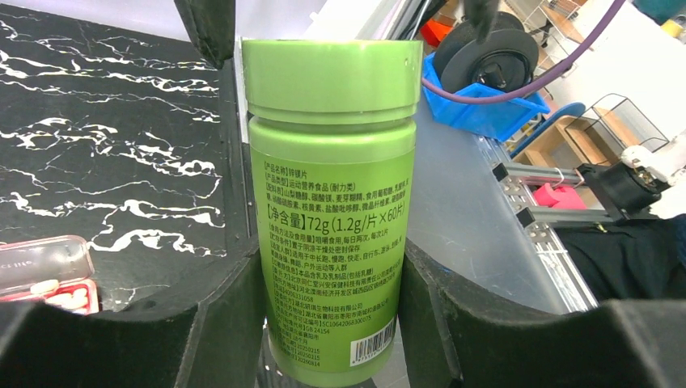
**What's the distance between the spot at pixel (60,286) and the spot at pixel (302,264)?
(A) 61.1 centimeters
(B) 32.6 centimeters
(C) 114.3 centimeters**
(B) 32.6 centimeters

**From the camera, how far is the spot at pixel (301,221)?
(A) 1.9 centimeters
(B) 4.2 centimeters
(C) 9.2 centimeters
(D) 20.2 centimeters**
(C) 9.2 centimeters

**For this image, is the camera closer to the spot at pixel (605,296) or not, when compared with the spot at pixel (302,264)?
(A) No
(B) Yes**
(A) No

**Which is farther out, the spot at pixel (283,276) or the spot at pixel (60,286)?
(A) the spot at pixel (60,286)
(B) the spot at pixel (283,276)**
(A) the spot at pixel (60,286)

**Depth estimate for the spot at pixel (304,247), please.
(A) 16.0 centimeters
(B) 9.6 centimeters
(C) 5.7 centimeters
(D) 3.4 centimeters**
(B) 9.6 centimeters

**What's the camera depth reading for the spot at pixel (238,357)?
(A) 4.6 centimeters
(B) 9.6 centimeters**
(B) 9.6 centimeters

